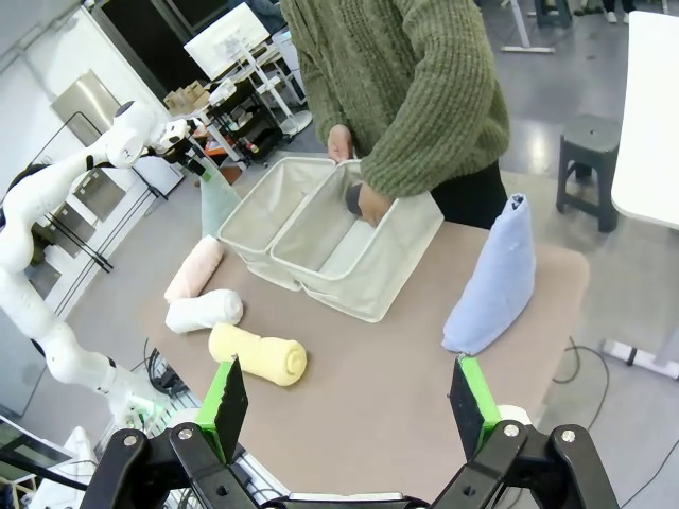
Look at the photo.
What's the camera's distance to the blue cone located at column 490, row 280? 525 millimeters
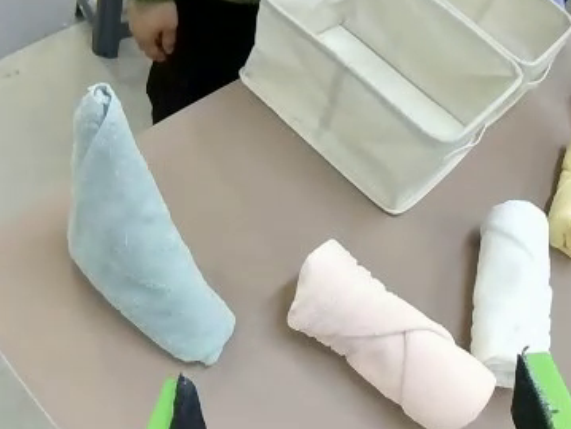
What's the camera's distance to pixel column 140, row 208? 455 millimeters
